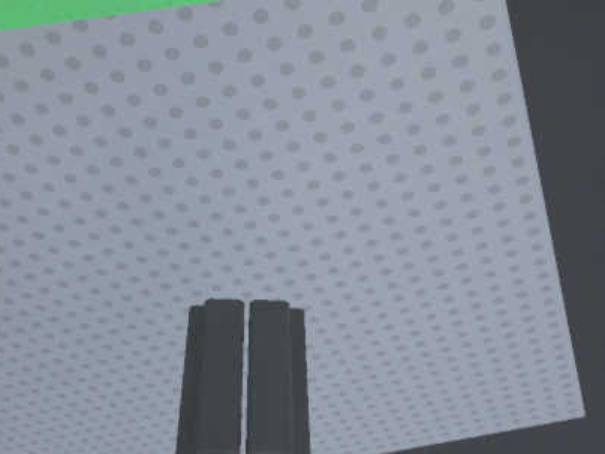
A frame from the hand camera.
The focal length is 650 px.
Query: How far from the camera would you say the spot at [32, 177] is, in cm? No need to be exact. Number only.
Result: 36
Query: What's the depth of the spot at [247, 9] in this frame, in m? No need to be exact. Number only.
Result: 0.30
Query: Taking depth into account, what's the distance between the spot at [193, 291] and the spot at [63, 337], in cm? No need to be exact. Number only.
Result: 12
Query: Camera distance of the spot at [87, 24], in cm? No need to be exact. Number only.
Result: 30
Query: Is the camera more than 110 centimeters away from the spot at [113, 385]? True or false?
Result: False
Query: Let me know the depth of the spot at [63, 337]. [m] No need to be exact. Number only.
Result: 0.48
